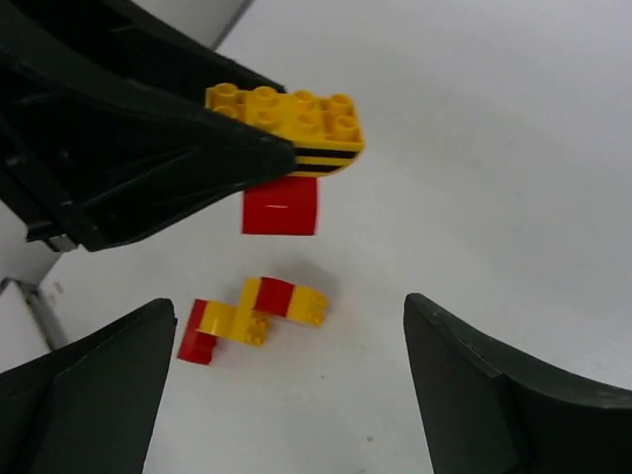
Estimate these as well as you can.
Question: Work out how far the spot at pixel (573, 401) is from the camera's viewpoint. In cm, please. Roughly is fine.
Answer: Around 6 cm.

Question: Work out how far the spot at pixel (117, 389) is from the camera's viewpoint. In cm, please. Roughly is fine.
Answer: Around 10 cm.

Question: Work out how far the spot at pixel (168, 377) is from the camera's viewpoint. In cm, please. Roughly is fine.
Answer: Around 52 cm.

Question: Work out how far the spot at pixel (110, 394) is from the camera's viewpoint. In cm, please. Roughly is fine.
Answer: Around 10 cm.

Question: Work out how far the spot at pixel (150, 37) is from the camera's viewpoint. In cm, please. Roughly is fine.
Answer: Around 18 cm.

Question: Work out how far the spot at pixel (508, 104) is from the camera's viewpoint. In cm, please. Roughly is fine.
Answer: Around 44 cm.

